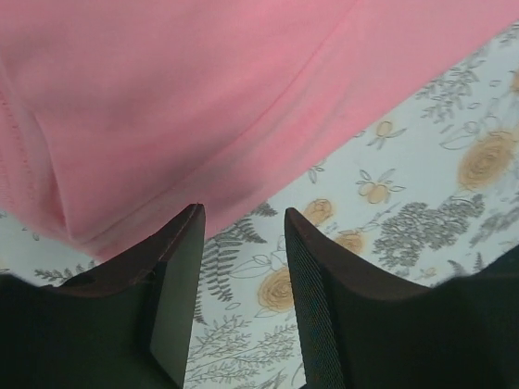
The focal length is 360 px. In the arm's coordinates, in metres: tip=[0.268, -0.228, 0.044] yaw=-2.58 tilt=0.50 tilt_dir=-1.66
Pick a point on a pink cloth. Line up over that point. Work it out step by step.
Pink cloth: at (139, 81)
Going straight down, the gripper lands at: (227, 188)
Error right in the image ~ -0.033 m
Error up in the image ~ 0.051 m
Image right, in the arm's axes = (cos(yaw), sin(yaw)) = (cos(-2.58), sin(-2.58)) = (-0.846, -0.533)
Image up, in the arm's axes = (-sin(yaw), cos(yaw)) = (0.533, -0.846)
Move = error right * image right + error up * image up = -0.033 * (-0.846, -0.533) + 0.051 * (0.533, -0.846) = (0.055, -0.026) m
New position = tip + move = (0.268, -0.228) + (0.055, -0.026) = (0.323, -0.254) m
Distance to move = sqrt(0.055**2 + (-0.026)**2) = 0.061 m
Lined up before the move (within 0.02 m)? 0.061 >= 0.02, so no
